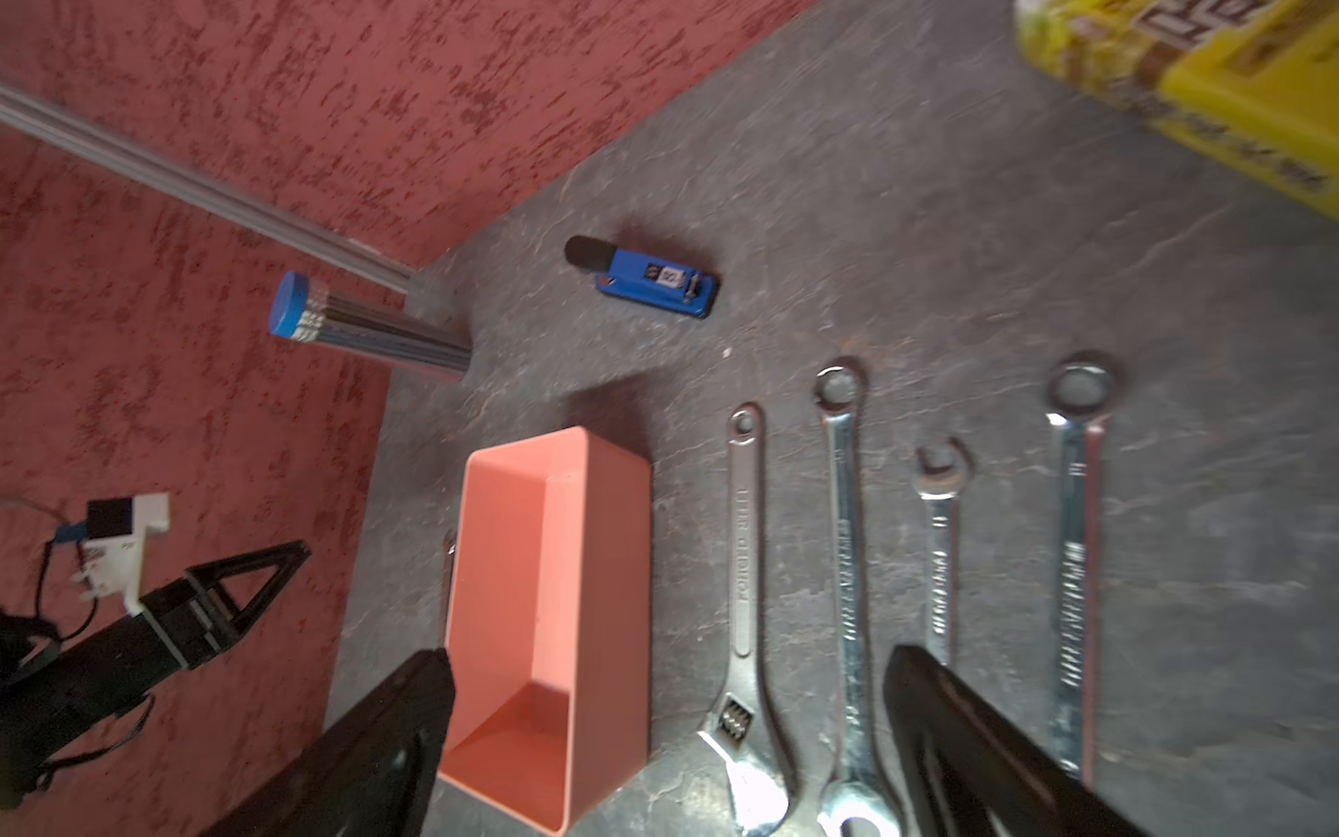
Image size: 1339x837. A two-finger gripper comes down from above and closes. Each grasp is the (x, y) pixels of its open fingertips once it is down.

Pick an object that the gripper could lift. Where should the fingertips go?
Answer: [[621, 308], [649, 243]]

